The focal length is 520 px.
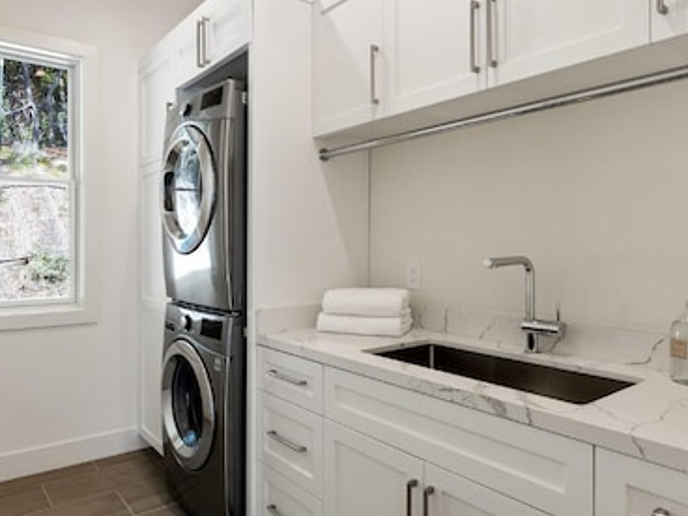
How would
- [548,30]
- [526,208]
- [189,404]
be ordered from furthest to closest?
[189,404]
[526,208]
[548,30]

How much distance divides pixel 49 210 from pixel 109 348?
853 millimetres

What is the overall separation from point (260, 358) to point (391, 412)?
2.26 ft

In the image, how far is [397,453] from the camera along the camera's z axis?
145 cm

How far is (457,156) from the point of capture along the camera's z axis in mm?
2095

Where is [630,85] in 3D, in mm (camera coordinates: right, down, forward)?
(752, -456, 1453)

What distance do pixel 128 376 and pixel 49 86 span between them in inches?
67.6

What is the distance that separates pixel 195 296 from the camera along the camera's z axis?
220cm

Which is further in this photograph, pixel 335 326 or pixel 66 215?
pixel 66 215

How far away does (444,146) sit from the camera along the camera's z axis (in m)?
2.14

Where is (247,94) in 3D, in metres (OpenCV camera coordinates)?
(-0.38, -0.64, 2.03)

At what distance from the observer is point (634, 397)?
124cm

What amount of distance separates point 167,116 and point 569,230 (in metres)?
1.84

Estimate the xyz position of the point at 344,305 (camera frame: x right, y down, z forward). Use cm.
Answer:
(0, 18, 201)

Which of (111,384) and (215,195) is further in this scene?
(111,384)

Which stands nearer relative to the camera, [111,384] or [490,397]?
[490,397]

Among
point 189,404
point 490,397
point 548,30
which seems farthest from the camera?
point 189,404

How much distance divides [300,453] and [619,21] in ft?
5.13

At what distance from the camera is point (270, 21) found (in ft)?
6.69

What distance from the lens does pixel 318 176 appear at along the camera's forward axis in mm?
2204

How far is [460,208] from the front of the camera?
2.08m

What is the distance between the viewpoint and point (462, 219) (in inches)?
81.7

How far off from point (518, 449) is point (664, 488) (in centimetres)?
29
